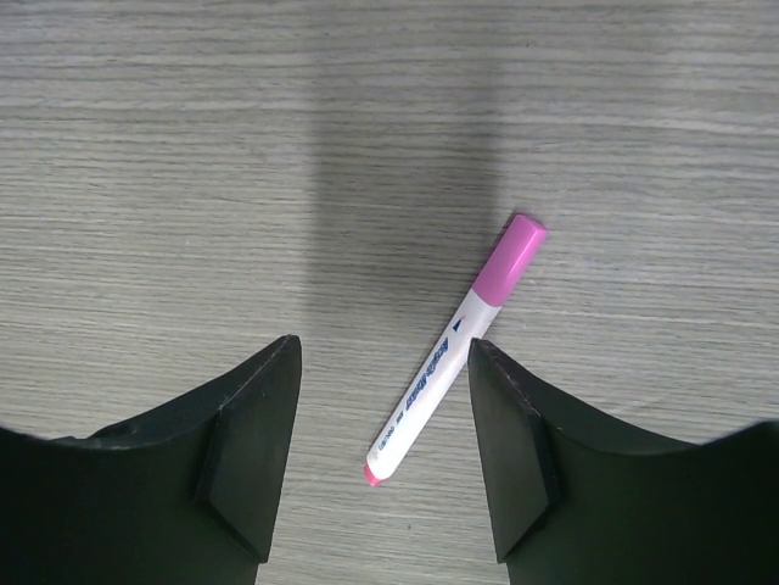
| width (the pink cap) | 12 millimetres |
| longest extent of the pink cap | 31 millimetres |
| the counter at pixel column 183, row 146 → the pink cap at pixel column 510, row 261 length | 120 millimetres |
